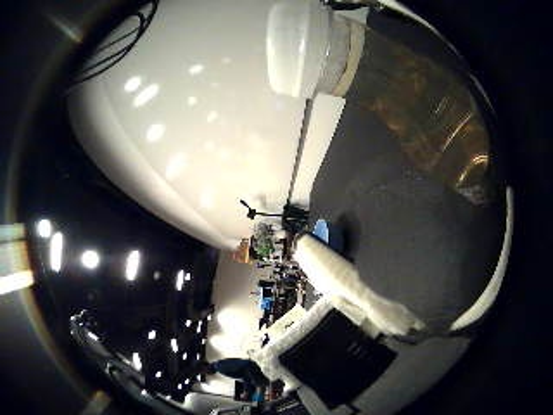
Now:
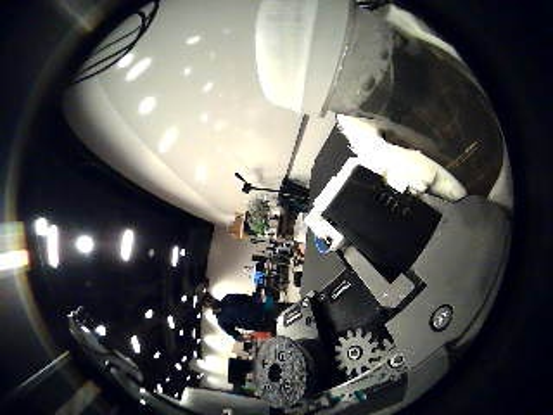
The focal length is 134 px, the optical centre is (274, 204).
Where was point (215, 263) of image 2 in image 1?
[220, 290]
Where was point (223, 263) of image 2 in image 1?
[229, 291]
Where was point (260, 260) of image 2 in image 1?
[266, 285]
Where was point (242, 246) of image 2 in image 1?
[248, 272]
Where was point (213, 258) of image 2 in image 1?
[218, 285]
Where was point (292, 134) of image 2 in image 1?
[290, 162]
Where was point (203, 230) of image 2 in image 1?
[208, 256]
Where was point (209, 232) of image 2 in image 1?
[215, 259]
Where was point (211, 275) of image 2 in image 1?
[216, 302]
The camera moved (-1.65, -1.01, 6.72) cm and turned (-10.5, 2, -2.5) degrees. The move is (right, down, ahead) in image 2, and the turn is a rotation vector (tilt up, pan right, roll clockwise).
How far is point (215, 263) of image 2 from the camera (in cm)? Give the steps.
In image 1: (220, 290)
Lens distortion: too large to triangulate
Depth by eye ≈ 634.0 cm
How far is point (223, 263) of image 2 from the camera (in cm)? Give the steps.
In image 1: (229, 291)
Lens distortion: too large to triangulate
Depth by eye ≈ 632.3 cm
